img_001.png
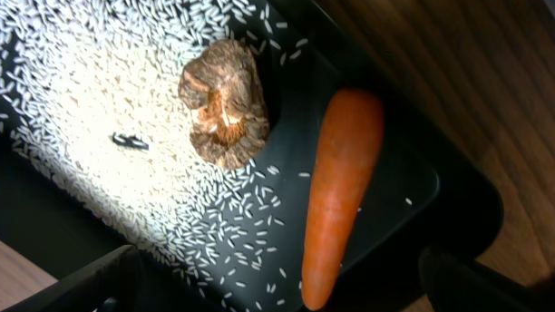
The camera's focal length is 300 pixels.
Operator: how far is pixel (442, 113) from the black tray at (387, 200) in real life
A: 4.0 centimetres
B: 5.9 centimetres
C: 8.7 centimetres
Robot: B
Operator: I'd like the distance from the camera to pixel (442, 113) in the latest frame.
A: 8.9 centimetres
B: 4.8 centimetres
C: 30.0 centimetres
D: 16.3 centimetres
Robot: D
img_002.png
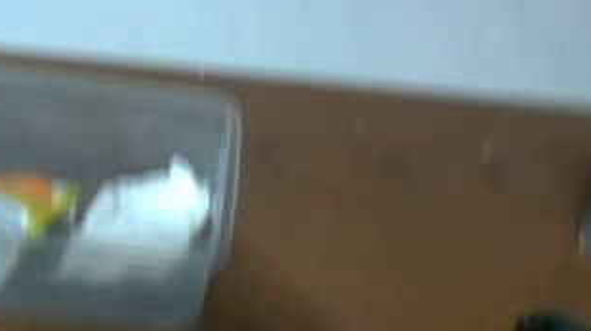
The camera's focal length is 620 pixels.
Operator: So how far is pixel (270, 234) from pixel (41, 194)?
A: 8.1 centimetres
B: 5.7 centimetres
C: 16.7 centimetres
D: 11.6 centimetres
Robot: C
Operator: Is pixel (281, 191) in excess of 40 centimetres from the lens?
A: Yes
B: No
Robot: A
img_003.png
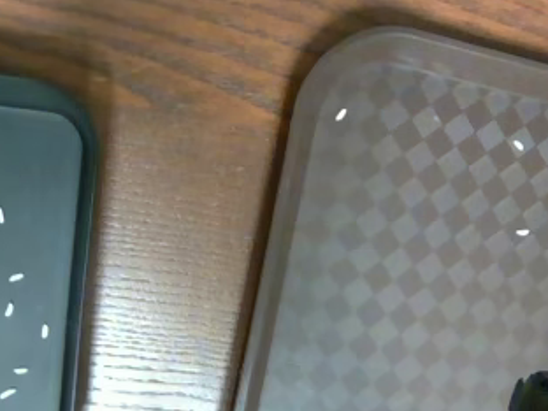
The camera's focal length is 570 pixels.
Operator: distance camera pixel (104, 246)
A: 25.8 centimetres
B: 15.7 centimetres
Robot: A
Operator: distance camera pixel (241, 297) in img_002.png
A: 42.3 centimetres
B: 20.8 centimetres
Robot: A
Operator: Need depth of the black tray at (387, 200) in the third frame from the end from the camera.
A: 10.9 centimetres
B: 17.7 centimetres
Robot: B
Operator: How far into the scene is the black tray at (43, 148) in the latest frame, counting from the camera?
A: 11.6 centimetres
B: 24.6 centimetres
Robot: B
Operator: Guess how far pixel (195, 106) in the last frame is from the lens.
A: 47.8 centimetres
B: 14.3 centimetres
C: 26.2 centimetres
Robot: C
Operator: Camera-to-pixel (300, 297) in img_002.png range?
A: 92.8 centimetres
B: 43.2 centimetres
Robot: B
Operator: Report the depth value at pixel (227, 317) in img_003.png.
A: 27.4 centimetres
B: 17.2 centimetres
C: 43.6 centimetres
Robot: A
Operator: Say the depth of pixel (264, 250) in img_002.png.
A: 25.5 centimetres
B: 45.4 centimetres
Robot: B
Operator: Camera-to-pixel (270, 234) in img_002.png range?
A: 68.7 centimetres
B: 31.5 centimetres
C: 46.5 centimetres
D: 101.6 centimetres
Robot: C
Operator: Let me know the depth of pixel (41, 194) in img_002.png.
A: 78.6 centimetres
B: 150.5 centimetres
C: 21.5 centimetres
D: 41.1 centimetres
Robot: D
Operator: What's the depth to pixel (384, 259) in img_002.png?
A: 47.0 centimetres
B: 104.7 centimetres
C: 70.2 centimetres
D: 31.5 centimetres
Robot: A
